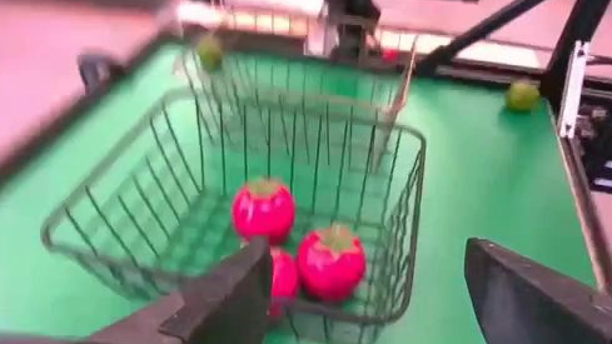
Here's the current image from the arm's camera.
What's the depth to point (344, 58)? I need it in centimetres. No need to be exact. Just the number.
73

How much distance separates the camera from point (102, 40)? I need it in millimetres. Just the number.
3007

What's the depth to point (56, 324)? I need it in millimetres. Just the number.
404

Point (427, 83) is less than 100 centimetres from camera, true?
Yes

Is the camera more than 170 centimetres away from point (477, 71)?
No

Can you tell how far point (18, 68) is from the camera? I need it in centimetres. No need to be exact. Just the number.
271

